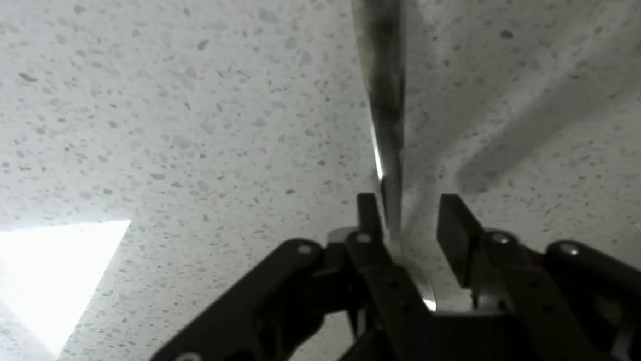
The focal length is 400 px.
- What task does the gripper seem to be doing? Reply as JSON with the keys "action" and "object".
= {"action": "grasping", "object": "metal utensil"}
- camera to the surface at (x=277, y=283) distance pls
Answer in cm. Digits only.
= 10.4
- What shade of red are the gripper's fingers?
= They're black, not red
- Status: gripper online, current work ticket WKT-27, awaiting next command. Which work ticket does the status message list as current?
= WKT-27
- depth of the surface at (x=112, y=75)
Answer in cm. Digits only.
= 13.8
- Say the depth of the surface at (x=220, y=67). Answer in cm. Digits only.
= 13.7
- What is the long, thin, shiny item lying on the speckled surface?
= A metal utensil
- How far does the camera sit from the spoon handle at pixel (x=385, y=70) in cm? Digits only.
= 13.5
